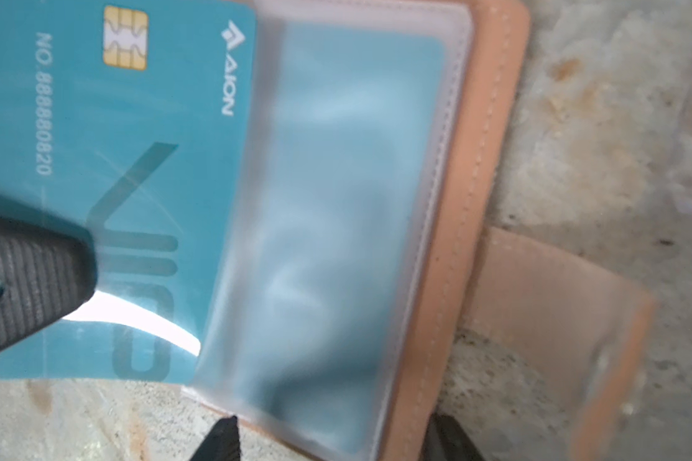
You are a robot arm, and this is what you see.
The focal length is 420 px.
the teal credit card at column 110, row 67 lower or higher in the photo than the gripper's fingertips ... higher
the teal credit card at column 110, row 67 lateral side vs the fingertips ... left
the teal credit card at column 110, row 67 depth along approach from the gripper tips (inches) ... 1.1
